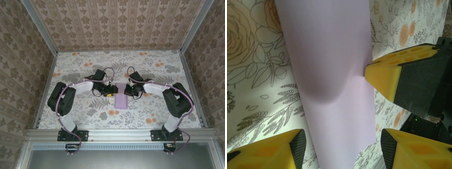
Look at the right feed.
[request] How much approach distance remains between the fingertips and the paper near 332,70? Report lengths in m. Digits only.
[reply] 0.035
